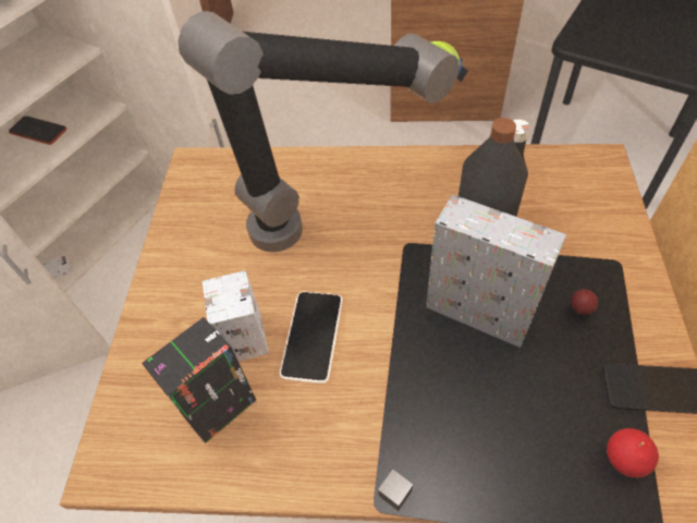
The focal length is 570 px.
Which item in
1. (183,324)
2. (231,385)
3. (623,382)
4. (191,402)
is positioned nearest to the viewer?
(191,402)

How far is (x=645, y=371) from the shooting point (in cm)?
83.2

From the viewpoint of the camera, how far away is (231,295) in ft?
2.669

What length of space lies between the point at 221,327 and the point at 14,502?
996 millimetres

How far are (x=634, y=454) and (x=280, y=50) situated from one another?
684 mm

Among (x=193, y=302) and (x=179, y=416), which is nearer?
(x=179, y=416)

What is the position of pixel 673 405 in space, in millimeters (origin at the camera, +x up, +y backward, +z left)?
(-202, -800, -455)

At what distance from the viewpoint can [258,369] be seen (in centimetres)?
88.0

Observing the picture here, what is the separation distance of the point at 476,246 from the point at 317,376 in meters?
0.309

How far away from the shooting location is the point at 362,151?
1150 millimetres

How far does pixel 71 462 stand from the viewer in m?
1.441

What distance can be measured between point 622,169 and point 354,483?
763mm

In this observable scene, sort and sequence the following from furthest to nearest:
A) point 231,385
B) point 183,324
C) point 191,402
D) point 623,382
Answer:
point 183,324 → point 623,382 → point 231,385 → point 191,402

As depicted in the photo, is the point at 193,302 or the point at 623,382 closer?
the point at 623,382

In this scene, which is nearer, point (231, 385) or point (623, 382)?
point (231, 385)

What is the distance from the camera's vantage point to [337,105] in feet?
7.229

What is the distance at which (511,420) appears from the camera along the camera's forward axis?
80.9 centimetres

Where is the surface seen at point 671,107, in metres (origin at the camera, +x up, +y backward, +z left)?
(0.564, -2.091, -1.182)

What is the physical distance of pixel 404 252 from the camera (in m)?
0.993

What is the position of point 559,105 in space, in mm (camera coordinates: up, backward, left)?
(584, -2132, -787)

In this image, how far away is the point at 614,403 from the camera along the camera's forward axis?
2.645ft

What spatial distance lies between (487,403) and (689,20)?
1424 mm

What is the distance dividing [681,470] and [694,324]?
46.4 cm
